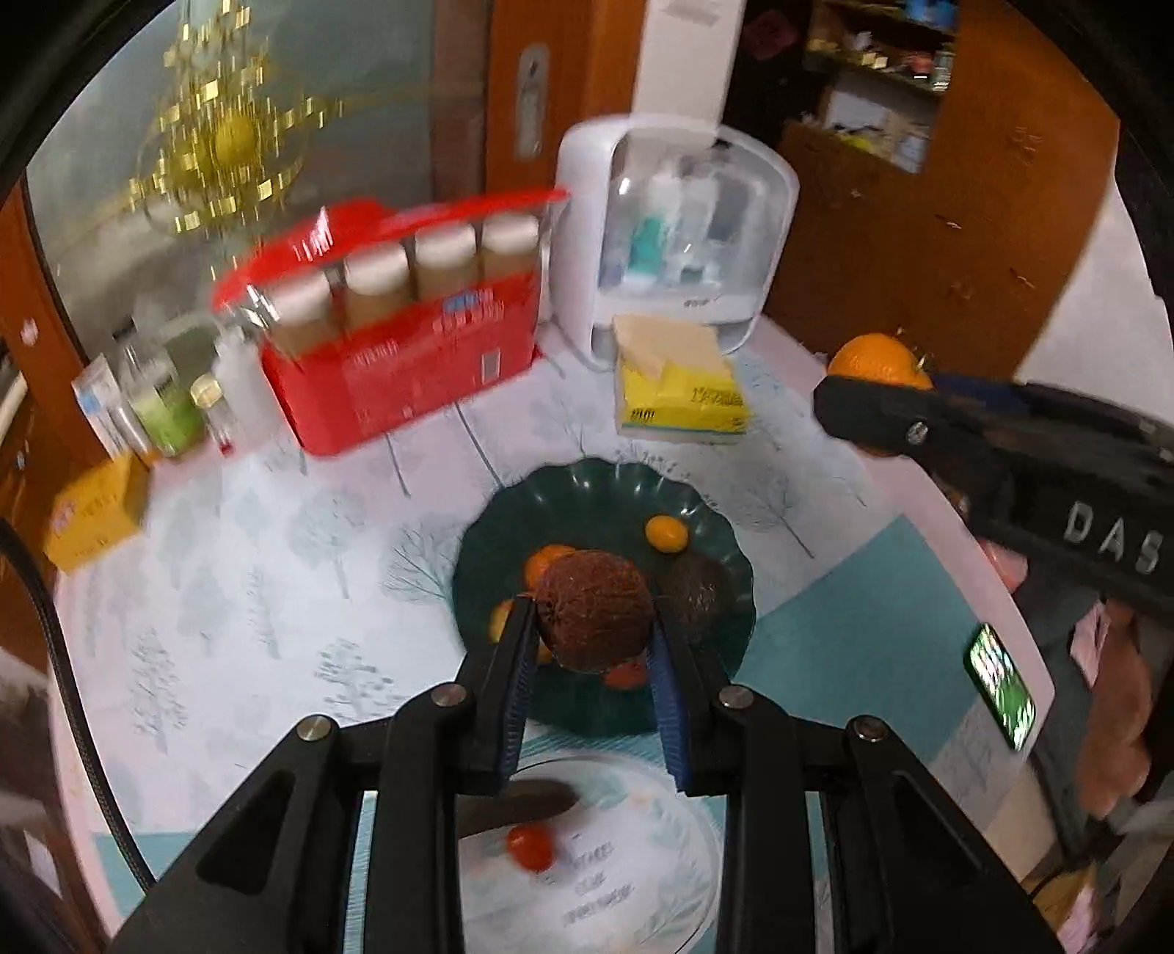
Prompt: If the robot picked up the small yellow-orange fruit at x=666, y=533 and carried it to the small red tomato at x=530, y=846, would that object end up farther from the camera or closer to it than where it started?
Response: Closer.

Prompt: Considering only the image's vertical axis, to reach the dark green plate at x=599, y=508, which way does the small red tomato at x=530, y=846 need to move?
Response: Up.

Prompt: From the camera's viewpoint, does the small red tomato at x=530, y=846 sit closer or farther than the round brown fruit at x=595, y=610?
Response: Farther.

